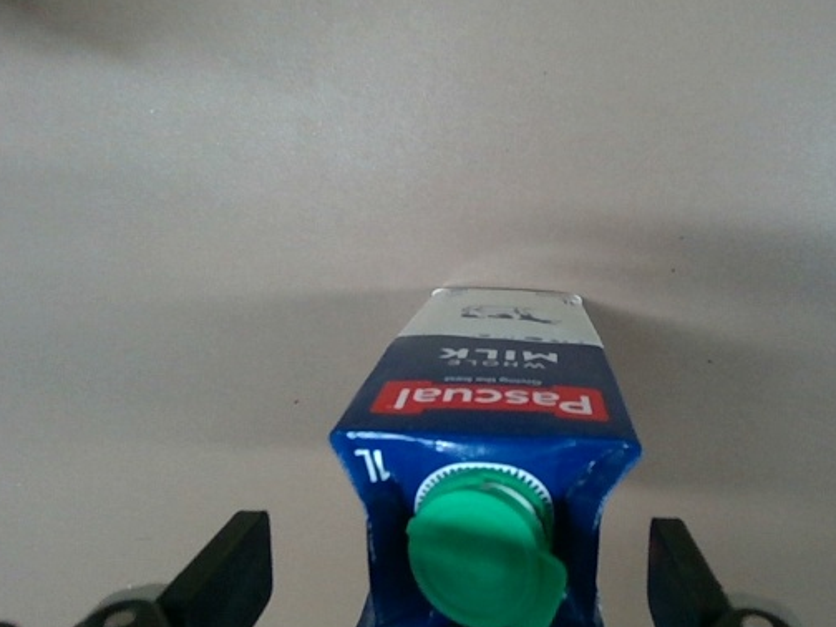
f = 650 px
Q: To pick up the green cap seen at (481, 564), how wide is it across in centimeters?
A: 3.5 centimeters
